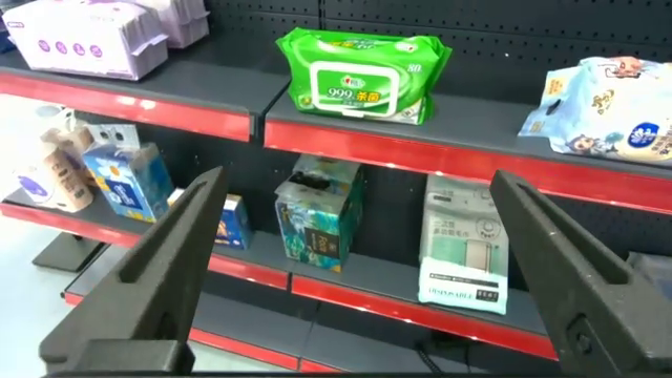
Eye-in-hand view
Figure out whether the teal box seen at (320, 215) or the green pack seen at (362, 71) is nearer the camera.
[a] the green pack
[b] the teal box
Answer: a
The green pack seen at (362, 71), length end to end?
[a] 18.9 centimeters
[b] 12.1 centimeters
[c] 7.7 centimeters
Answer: a
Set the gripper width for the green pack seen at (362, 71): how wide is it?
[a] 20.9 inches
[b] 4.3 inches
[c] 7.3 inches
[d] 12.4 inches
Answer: b
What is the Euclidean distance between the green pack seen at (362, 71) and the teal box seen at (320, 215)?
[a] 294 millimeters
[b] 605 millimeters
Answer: a
